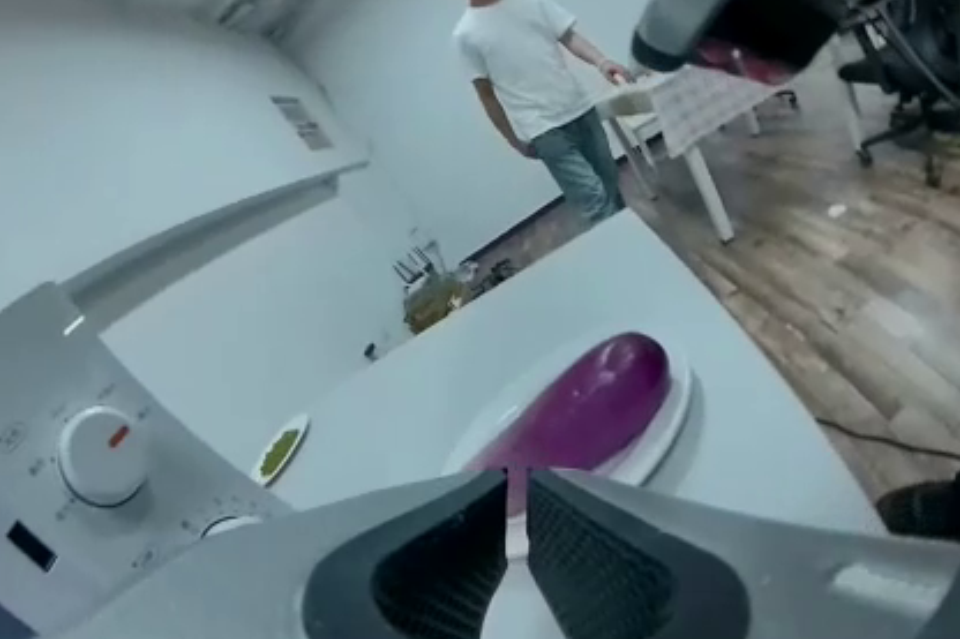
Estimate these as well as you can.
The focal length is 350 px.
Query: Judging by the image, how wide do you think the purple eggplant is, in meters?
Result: ~0.046 m
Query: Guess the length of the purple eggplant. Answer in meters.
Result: ~0.084 m
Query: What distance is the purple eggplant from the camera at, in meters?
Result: ~0.153 m
